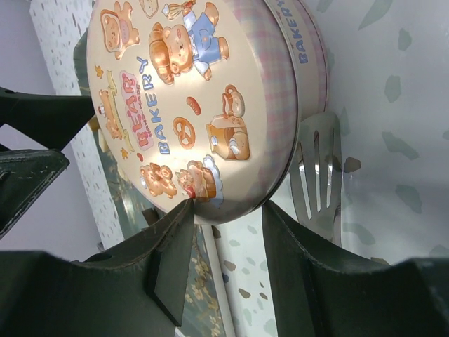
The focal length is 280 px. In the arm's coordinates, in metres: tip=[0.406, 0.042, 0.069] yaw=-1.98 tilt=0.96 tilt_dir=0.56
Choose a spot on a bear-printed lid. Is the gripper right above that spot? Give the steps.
Bear-printed lid: pixel (189, 91)
Where the gripper would land: (227, 205)
Error right in the picture ≈ -0.007 m
Error up in the picture ≈ 0.060 m
Picture right, in the arm's axes = (cos(yaw), sin(yaw)) = (cos(-1.98), sin(-1.98)) = (-0.398, -0.917)
Picture up, in the arm's axes = (-sin(yaw), cos(yaw)) = (0.917, -0.398)
Move = error right × picture right + error up × picture up = -0.007 × (-0.398, -0.917) + 0.060 × (0.917, -0.398) = (0.058, -0.017) m
Target = tip + move = (0.406, 0.042) + (0.058, -0.017) = (0.464, 0.025) m
Length of the move = √(0.058² + (-0.017)²) = 0.060 m
Lined up (within 0.02 m)? 0.060 ≥ 0.02, so no
